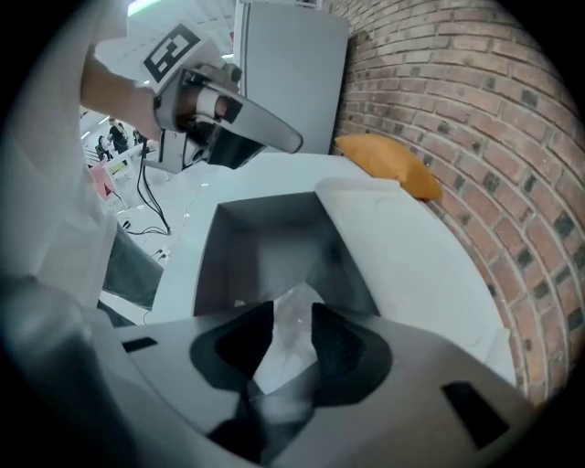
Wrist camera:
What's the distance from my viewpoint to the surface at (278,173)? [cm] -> ~36.8 cm
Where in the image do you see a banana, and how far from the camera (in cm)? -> Banana not found
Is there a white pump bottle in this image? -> Nope
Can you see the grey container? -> Yep
